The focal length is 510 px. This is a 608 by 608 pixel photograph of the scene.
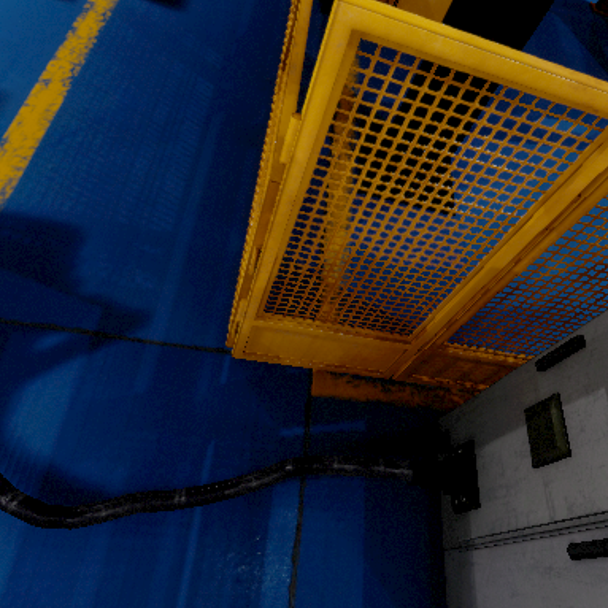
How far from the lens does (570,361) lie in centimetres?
195

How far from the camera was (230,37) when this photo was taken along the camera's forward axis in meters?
4.39

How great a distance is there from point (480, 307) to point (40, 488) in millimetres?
2187

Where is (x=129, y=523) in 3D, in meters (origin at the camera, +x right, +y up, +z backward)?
(-0.78, -1.00, -2.63)

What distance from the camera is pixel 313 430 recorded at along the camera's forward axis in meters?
2.99

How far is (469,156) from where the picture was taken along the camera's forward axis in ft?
14.4

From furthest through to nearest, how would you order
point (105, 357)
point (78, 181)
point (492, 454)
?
point (78, 181) > point (105, 357) > point (492, 454)

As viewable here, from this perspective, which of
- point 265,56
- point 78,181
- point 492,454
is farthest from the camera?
point 265,56

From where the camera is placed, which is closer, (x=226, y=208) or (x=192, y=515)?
(x=192, y=515)

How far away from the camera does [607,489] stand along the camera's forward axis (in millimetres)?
1684

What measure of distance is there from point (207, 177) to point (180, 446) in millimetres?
1817

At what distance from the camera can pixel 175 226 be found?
3.40m

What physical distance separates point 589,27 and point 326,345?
6611mm

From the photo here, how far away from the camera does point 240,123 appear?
12.9ft

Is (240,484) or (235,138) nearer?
(240,484)

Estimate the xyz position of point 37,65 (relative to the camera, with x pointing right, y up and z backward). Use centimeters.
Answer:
(-185, 170, -376)

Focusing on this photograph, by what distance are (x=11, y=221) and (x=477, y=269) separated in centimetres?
266

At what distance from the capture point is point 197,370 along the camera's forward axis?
9.88 feet

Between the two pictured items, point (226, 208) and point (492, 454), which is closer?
point (492, 454)

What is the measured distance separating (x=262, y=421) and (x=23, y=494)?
109cm

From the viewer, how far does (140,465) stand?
9.00ft

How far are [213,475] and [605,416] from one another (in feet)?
6.24

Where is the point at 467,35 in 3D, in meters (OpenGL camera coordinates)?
(0.42, 0.69, -1.20)
